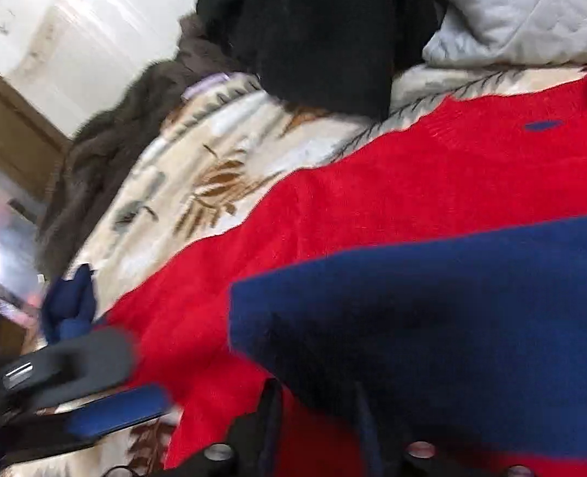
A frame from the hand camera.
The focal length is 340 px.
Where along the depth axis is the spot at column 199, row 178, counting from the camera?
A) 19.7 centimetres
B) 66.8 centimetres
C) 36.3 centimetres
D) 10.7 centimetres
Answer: C
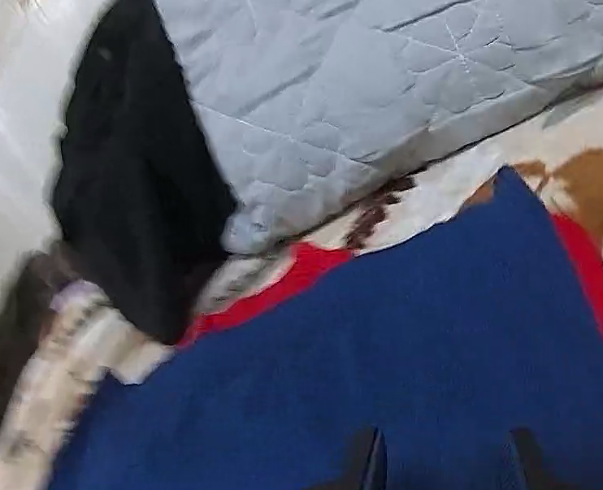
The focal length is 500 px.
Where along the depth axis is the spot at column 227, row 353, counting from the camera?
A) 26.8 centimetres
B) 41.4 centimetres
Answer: A
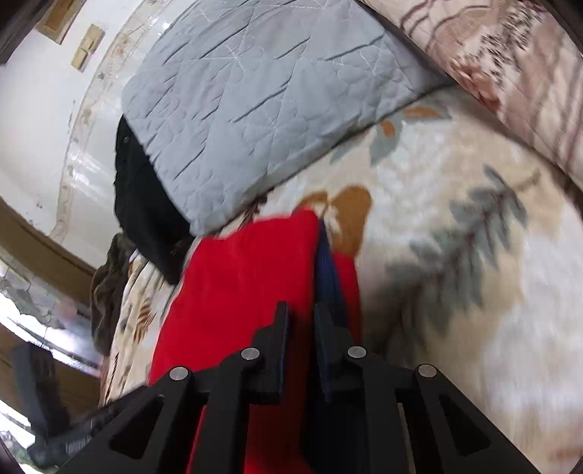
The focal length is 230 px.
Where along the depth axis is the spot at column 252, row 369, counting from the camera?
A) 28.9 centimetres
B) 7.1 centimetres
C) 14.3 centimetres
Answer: B
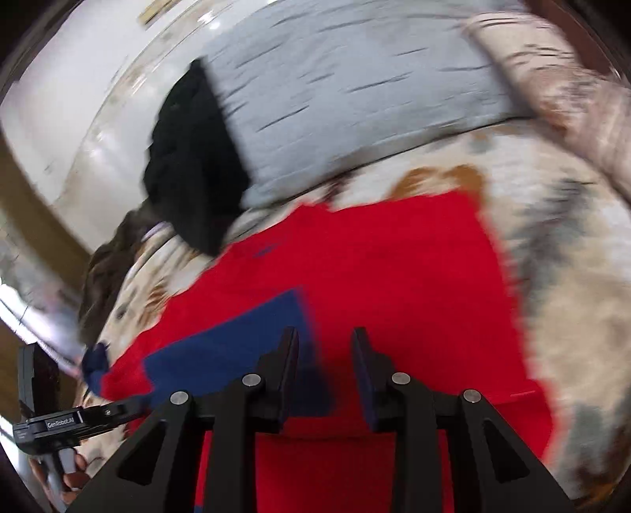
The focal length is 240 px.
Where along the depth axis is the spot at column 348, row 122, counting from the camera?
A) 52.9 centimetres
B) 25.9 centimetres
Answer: B
